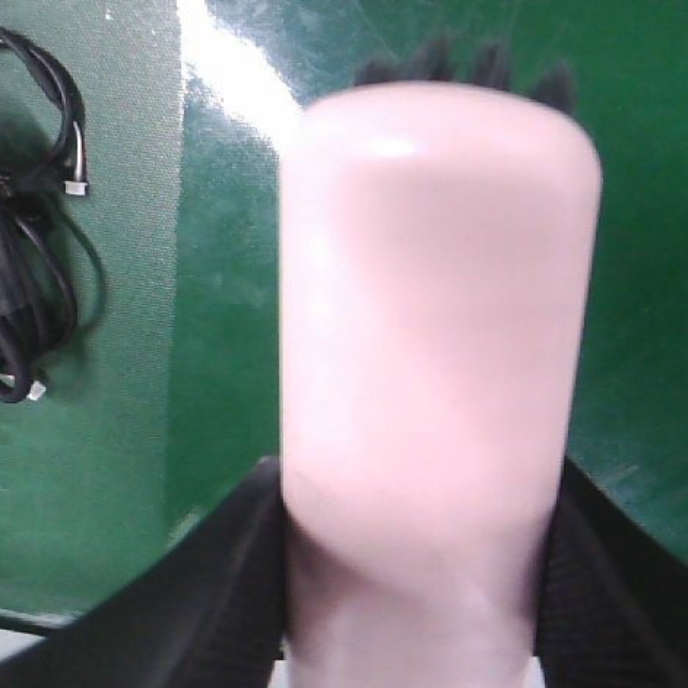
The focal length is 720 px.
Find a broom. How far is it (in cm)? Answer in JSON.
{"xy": [433, 320], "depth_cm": 8.3}
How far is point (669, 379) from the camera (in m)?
0.249
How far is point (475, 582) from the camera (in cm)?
9.8
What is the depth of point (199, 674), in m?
0.064
